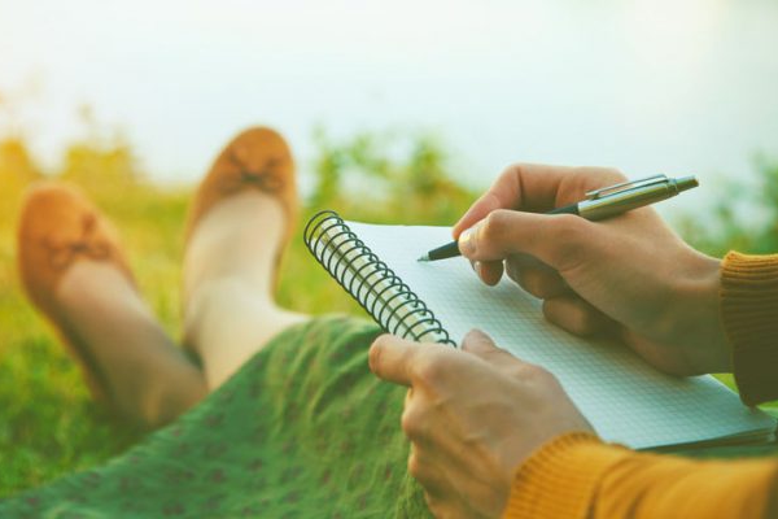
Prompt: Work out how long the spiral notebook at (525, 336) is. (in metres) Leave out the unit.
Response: 0.218

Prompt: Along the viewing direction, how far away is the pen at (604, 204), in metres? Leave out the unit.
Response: 0.557

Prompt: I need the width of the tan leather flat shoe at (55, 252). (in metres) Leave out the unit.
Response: 0.083

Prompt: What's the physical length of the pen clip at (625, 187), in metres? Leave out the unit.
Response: 0.038

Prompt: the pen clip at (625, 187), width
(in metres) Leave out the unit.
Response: 0.004

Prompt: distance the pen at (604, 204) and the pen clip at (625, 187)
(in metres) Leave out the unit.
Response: 0.014

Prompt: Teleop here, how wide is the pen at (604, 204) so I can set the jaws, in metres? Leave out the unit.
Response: 0.013

